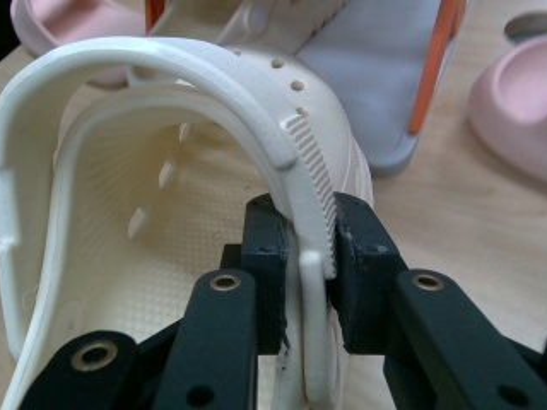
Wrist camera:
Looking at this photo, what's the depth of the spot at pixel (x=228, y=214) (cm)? 18.4 centimetres
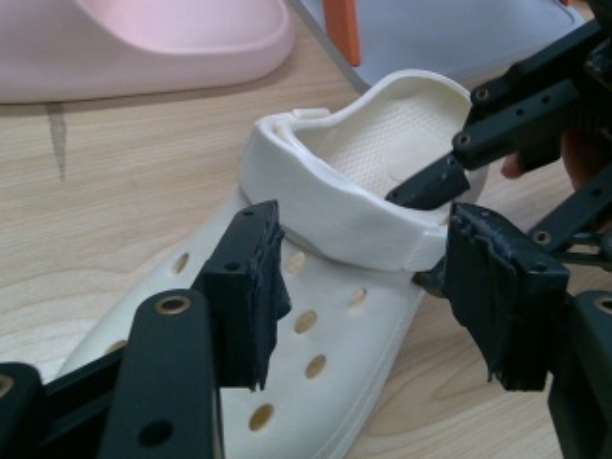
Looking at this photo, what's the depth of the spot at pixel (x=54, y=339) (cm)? 19.5 centimetres
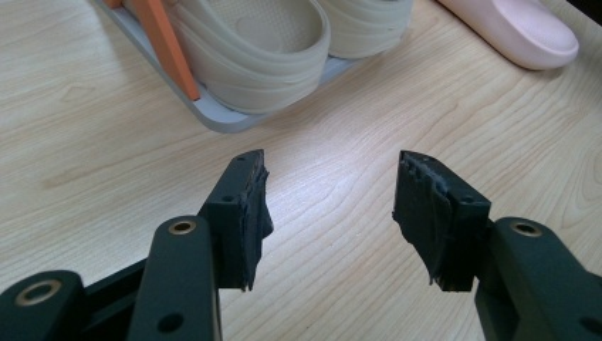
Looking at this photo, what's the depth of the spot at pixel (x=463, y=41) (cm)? 33.6 centimetres
